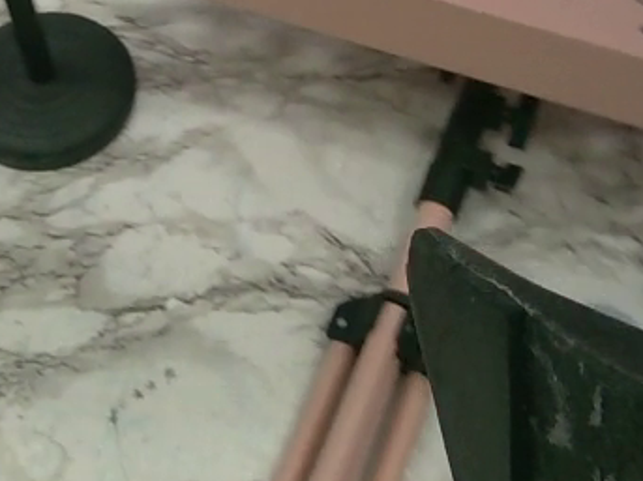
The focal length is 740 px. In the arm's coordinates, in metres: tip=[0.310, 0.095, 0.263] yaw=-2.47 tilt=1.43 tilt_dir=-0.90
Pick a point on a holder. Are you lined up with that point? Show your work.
Holder: pixel (47, 85)
Spot straight below the gripper: (205, 460)
Error right in the picture ≈ -0.094 m
Error up in the picture ≈ 0.208 m
Picture right, in the arm's axes = (cos(yaw), sin(yaw)) = (cos(-2.47), sin(-2.47)) = (-0.783, -0.622)
Picture up, in the arm's axes = (-sin(yaw), cos(yaw)) = (0.622, -0.783)
Move = error right × picture right + error up × picture up = -0.094 × (-0.783, -0.622) + 0.208 × (0.622, -0.783) = (0.203, -0.104) m
New position = tip + move = (0.310, 0.095) + (0.203, -0.104) = (0.513, -0.009) m
Distance to move = √(0.203² + (-0.104)²) = 0.228 m
Lined up (within 0.02 m)? 0.228 ≥ 0.02, so no
